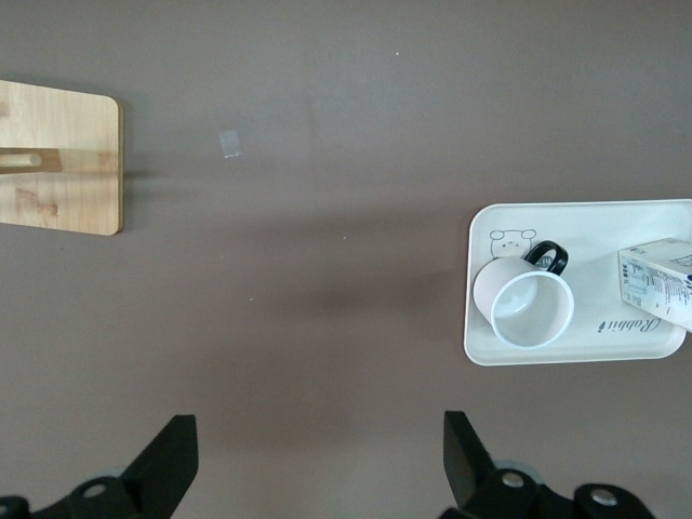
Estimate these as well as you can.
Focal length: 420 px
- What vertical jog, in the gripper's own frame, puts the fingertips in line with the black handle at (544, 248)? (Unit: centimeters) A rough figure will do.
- The gripper should go 5 centimeters up.
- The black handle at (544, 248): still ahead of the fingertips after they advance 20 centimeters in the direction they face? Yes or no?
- yes
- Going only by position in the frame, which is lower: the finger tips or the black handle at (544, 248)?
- The finger tips are lower in the frame.
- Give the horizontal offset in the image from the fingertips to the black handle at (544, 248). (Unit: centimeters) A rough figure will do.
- 25 centimeters right or so.
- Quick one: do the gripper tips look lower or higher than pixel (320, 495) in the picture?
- In the picture, the gripper tips appear higher than pixel (320, 495).
